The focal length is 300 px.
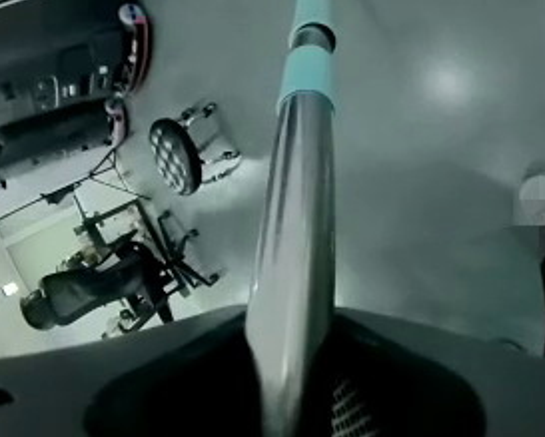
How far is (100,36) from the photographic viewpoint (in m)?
1.10

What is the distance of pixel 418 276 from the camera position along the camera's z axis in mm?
890

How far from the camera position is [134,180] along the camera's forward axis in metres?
2.48

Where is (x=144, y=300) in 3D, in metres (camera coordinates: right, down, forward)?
(-0.838, 0.557, 1.955)

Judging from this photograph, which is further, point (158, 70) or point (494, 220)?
point (158, 70)

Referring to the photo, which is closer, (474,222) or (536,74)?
(536,74)

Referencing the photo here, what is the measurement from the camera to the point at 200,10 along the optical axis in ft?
3.08

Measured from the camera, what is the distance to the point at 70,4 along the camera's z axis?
100.4cm

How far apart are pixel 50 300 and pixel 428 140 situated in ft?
6.62

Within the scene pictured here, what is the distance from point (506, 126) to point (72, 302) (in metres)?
2.07

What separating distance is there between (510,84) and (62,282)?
229.4cm

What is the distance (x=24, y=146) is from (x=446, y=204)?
2307mm

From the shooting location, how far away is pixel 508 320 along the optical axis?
735 millimetres

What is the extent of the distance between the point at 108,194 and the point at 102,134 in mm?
1284

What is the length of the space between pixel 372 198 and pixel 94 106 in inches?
75.62

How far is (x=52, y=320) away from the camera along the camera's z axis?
149.9cm

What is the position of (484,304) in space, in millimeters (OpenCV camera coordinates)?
(602, 275, 767)

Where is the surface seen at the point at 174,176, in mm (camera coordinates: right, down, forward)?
(-413, -167, 1237)

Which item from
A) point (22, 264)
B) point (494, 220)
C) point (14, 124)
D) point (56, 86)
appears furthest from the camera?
point (22, 264)

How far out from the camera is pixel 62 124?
1.73 meters

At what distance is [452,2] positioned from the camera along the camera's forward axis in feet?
1.45

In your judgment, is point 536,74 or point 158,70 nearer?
point 536,74

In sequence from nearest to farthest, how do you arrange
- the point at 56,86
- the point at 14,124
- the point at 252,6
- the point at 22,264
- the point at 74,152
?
the point at 252,6 < the point at 56,86 < the point at 14,124 < the point at 74,152 < the point at 22,264
